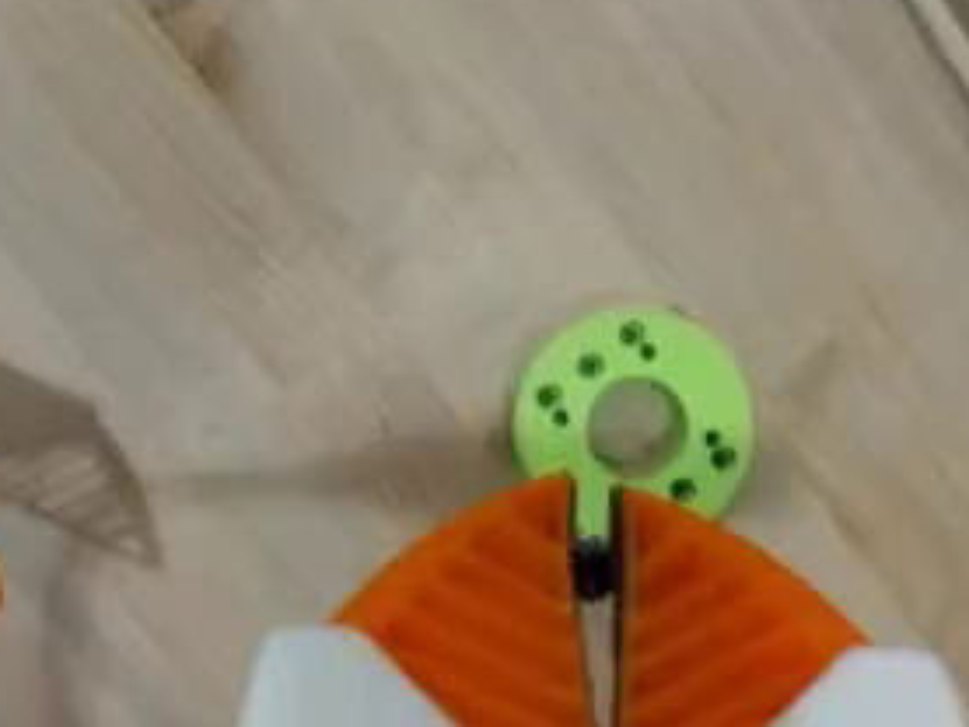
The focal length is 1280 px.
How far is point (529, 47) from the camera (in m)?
0.478
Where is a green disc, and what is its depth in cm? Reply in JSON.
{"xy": [638, 417], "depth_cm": 48.5}
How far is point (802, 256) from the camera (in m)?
0.496
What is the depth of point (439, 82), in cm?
47.3
